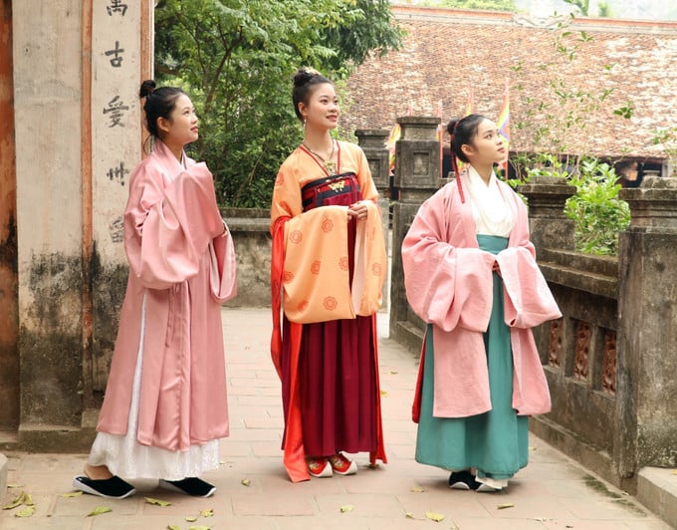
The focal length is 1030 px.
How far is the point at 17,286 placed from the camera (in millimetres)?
5691

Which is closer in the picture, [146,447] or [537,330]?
[146,447]

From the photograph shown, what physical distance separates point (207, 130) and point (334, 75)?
4.10m

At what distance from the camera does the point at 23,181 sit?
17.9 feet

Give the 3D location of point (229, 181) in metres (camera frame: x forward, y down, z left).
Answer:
(13.92, -1.13, 1.48)

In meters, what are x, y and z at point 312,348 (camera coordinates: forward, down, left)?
(5.29, 0.43, 0.14)

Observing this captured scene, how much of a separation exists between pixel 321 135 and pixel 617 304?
1749mm

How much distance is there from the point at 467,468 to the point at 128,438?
5.39 ft

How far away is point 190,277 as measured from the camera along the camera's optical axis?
4.57m

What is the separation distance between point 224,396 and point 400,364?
4199mm

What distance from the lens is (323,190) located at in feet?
17.3

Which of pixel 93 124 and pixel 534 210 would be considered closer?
pixel 93 124

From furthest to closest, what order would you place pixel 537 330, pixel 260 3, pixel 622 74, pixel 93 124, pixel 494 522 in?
1. pixel 622 74
2. pixel 260 3
3. pixel 537 330
4. pixel 93 124
5. pixel 494 522

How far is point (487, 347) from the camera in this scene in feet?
16.6

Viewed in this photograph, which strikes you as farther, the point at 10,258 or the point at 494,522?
the point at 10,258

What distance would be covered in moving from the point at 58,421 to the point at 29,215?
45.1 inches

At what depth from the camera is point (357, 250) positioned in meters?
5.35

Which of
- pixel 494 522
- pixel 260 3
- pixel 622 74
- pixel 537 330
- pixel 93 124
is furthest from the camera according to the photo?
pixel 622 74

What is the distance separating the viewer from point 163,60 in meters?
15.5

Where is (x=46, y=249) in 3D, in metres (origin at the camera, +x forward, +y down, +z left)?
(5.53, -0.08, 1.57)

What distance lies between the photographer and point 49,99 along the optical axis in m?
5.48

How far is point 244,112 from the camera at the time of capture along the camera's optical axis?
13961mm

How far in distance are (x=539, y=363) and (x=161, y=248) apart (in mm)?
1968
